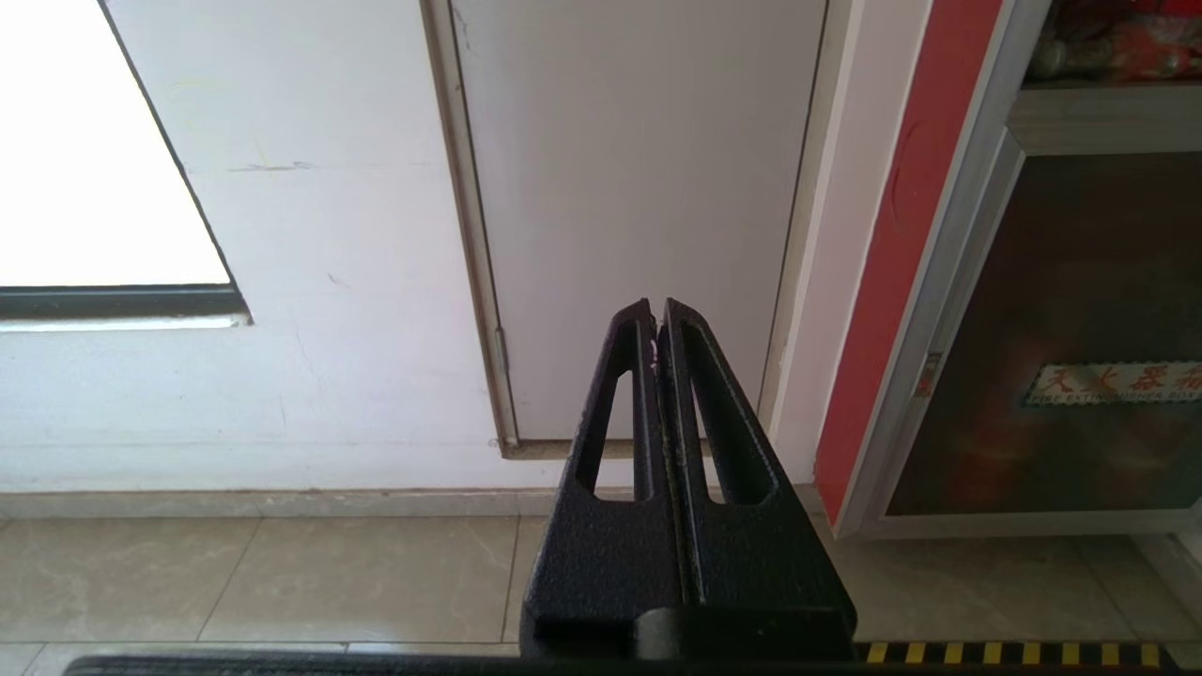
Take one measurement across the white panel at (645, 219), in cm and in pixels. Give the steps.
True size ~ 48.6 cm
Endpoints: (485, 219), (789, 219)
Apparent size = 789 - 485 = 304 px
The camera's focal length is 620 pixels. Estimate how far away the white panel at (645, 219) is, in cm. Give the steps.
Distance from the camera = focal length * true size / apparent size = 620 * 48.6 / 304 = 99.1 cm
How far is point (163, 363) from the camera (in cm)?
115.6
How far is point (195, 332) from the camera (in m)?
1.108
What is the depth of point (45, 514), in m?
1.417
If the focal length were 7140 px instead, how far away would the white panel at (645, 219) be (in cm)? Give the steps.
Distance from the camera = focal length * true size / apparent size = 7140 * 48.6 / 304 = 1141.5 cm
